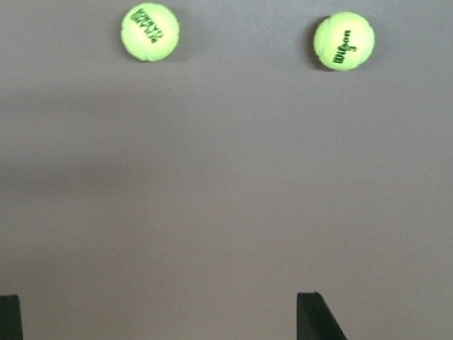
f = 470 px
Grasp planning: width of the tennis ball at (x=152, y=26) in inches? Just the number. 2.6
